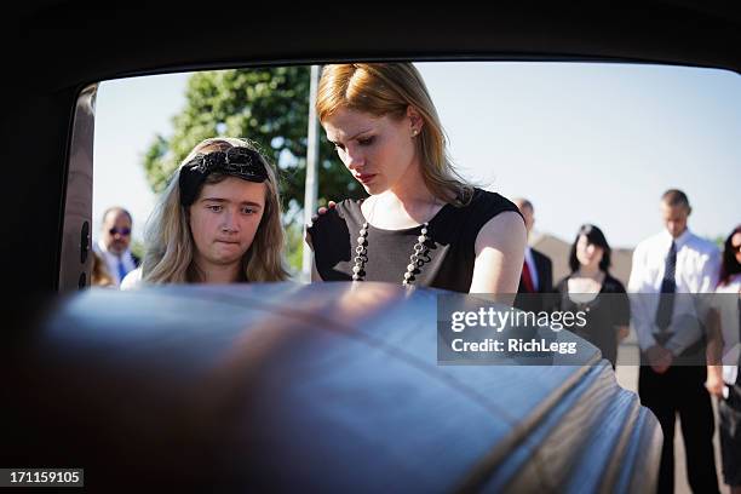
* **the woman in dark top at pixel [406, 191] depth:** 2.17 m
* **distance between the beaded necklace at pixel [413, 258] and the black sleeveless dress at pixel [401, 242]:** 0.05 m
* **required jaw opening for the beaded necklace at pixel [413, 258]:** 0.12 m
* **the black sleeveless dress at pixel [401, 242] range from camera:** 2.10 m
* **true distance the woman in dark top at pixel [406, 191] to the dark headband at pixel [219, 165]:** 0.36 m
